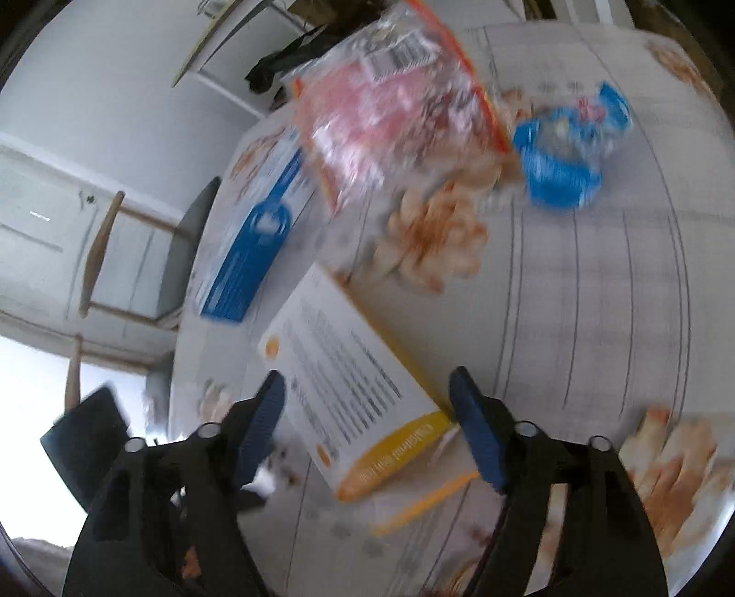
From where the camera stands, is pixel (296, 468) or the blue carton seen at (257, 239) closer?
Pretty sure it's pixel (296, 468).
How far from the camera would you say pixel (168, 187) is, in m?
Around 1.094 m.
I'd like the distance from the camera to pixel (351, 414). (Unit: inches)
4.6 in.
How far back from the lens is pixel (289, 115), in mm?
Depth: 350 mm.
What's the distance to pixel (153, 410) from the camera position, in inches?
That's 23.5 in.
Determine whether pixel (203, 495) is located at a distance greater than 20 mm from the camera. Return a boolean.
true
